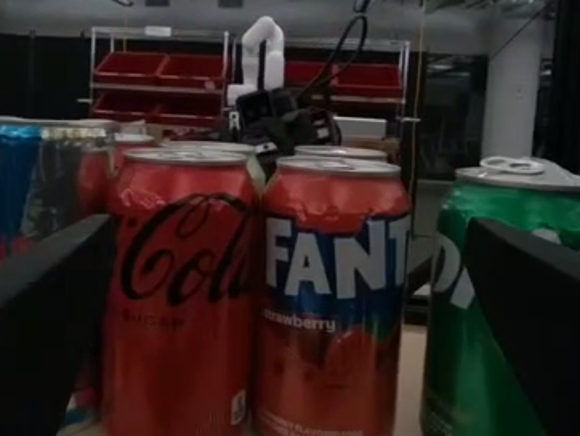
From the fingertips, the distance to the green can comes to 0.137 meters.
